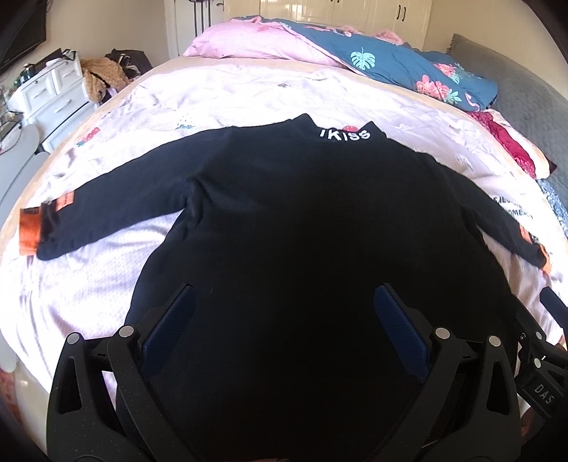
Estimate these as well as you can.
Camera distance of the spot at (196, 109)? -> Somewhere near 0.372 metres.
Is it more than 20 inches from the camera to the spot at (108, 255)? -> Nope.
